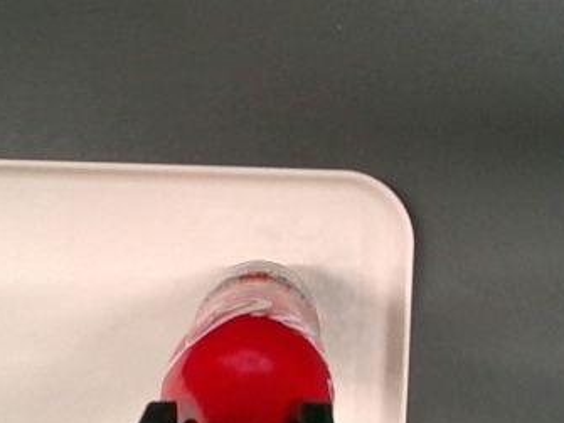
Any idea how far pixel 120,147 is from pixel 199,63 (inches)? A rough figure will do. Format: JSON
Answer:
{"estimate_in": 2}
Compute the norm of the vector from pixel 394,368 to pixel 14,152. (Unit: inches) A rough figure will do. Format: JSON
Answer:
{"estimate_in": 8}
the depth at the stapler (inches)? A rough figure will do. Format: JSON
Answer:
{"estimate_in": null}
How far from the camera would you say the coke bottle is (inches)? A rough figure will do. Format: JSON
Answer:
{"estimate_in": 6}
